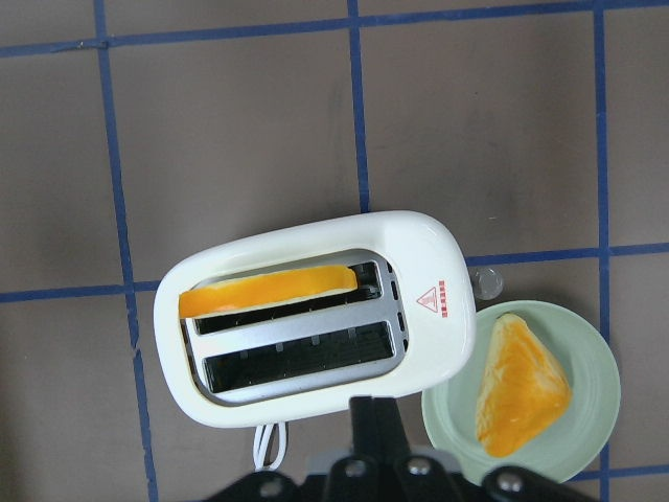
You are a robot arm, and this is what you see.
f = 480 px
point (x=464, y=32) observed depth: 46.5 centimetres
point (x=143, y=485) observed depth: 51.4 centimetres
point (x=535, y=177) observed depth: 48.1 centimetres
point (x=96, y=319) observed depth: 49.4 centimetres
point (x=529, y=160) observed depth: 47.9 centimetres
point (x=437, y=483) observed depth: 10.7 centimetres
